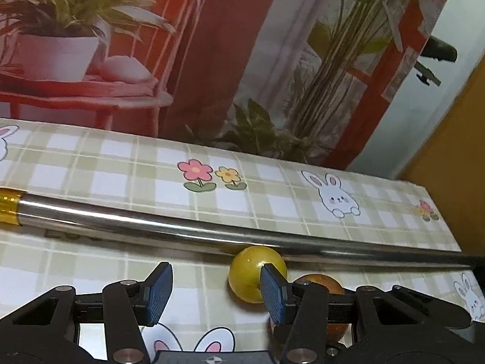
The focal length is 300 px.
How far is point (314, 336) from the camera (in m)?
0.069
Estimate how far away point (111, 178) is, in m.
0.293
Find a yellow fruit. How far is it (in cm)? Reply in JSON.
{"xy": [243, 278], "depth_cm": 22.3}
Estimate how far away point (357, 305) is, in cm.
8.7
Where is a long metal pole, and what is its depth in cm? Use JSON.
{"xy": [0, 204], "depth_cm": 20.1}
